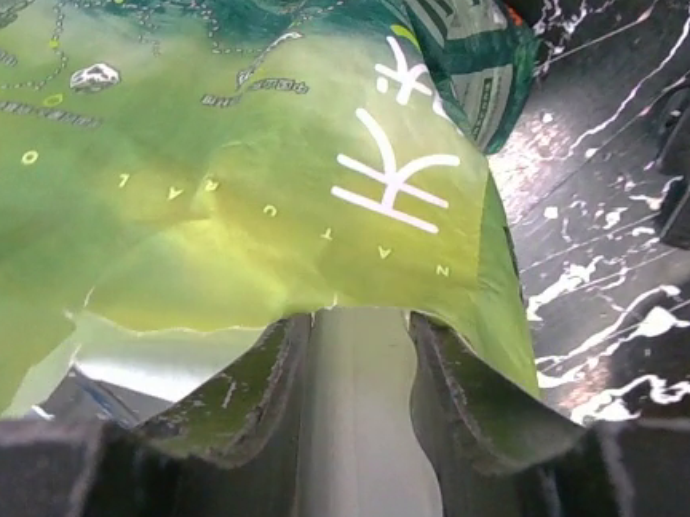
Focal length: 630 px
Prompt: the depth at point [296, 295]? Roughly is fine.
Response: It's 13 centimetres away.

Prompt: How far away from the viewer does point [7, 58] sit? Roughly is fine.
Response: Estimated at 17 centimetres.

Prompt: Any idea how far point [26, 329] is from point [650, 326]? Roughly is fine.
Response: That's roughly 30 centimetres.

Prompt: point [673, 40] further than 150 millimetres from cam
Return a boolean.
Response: true

